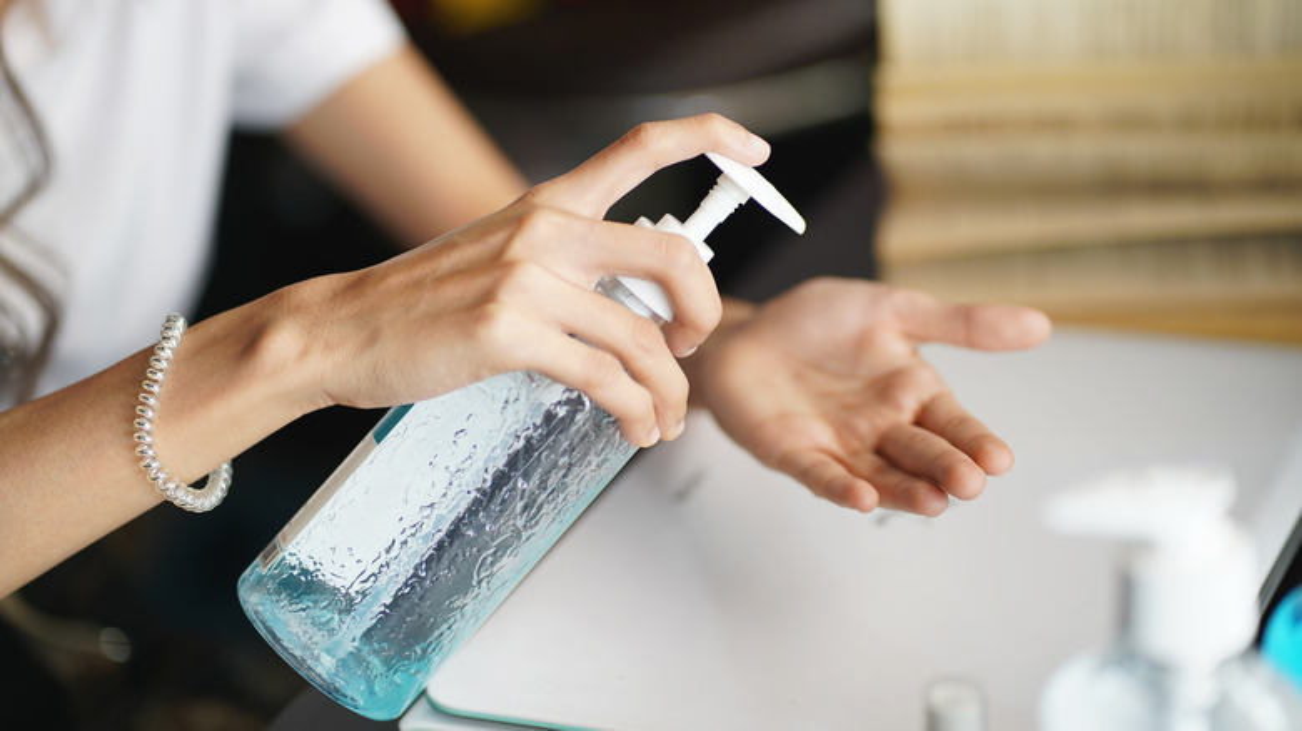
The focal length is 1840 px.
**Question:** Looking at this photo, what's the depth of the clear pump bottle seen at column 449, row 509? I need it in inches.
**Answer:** about 22.1 inches

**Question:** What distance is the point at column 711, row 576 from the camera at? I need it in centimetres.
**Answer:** about 64.3 centimetres

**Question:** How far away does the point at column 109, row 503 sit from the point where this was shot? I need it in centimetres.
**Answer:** about 58.2 centimetres

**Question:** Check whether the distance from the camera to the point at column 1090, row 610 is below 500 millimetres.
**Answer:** no

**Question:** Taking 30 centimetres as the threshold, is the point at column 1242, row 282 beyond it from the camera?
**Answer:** yes

